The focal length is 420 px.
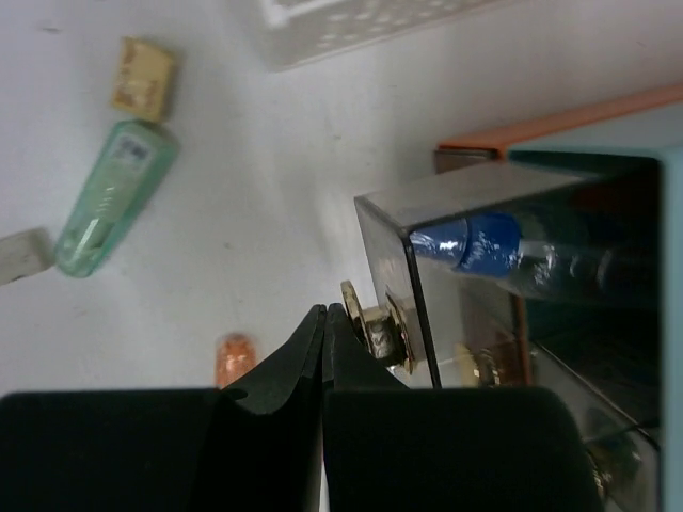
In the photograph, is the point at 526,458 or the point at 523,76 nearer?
the point at 526,458

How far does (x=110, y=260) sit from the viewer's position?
0.22 metres

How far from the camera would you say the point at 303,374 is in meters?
0.09

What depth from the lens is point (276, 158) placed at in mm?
220

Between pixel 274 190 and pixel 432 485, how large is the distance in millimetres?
207

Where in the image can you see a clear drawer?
[479,288]

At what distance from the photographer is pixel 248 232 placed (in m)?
0.23

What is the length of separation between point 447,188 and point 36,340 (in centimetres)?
23.1

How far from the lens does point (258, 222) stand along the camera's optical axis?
0.23 meters

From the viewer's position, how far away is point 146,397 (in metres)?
0.03

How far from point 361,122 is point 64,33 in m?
0.14

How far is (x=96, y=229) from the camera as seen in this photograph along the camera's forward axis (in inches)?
8.05

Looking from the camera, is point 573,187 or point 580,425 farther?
point 580,425

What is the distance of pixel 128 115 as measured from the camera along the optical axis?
0.20m

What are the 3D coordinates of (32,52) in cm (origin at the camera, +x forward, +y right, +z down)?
(19.2, -14.3, -9.5)

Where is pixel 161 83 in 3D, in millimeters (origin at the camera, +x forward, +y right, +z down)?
(192, -83, -80)

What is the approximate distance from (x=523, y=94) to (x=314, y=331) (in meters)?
0.19

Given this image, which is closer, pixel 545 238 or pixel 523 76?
pixel 545 238
